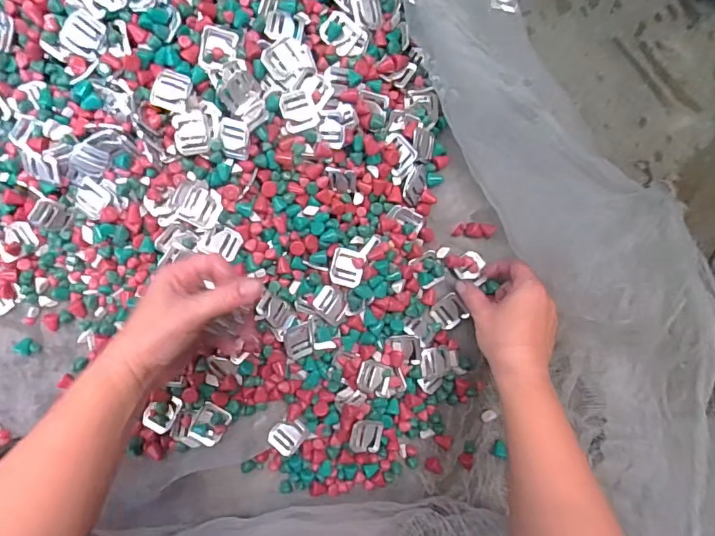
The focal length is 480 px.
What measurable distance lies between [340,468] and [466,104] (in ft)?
1.217

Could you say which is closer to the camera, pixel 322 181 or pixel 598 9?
pixel 322 181

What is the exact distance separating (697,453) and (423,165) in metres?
0.329

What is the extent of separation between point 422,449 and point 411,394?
0.066 metres

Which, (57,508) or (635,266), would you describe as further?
(635,266)

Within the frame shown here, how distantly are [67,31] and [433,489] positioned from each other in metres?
0.538

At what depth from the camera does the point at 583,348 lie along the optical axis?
44.3 centimetres

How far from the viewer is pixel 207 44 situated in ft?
1.391

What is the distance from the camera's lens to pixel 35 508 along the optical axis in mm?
260

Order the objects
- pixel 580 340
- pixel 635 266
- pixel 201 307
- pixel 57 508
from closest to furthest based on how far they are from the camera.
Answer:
pixel 57 508 → pixel 201 307 → pixel 635 266 → pixel 580 340

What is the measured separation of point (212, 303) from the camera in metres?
0.333

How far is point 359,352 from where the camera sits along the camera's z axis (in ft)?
1.512

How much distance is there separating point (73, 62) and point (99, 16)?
0.151 ft

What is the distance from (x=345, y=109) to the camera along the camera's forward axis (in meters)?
0.442

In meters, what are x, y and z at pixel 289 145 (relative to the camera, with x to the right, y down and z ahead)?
(-0.063, -0.113, 0.440)

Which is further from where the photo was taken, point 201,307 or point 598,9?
point 598,9

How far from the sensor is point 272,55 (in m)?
0.429

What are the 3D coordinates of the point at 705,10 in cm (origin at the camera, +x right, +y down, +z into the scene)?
(36.8, -27.2, 51.4)

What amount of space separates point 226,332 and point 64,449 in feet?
0.442

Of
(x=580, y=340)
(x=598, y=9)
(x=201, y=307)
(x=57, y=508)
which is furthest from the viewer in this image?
(x=598, y=9)

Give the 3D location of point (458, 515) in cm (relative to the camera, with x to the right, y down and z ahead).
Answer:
(8.4, 20.6, 39.9)

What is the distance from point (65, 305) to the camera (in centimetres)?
45.6

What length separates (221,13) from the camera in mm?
431
